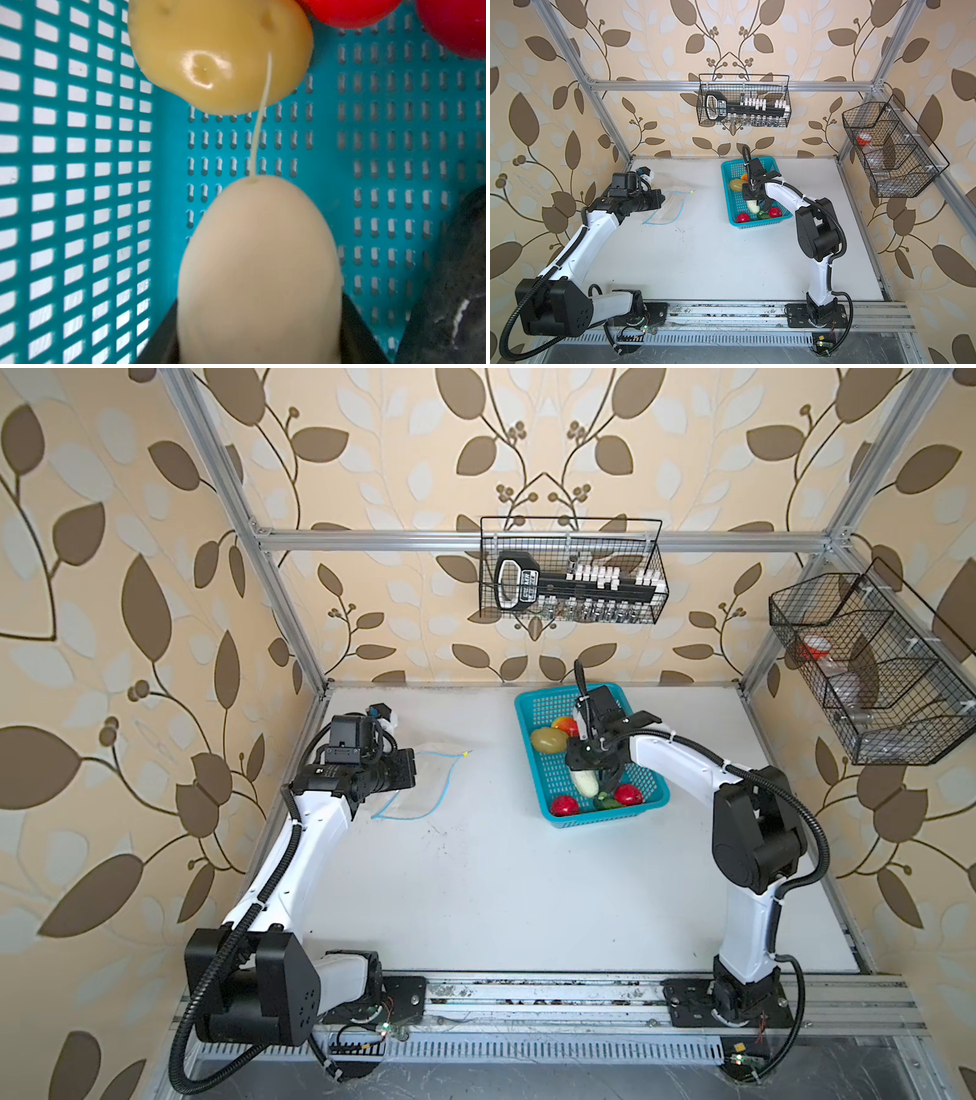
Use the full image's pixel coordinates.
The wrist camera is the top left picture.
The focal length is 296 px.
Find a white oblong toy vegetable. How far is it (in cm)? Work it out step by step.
Location: (259, 276)
Opposite edges: (177, 293), (341, 296)
Apparent size = √((341 - 177)² + (296 - 293)²) = 164 px
Real size ≈ 4.4 cm
Distance from the camera = focal length · real size / apparent size = 296 · 4.4 / 164 = 7.9 cm
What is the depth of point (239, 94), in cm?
13.7
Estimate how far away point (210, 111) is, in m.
0.147
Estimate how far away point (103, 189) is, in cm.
14.4
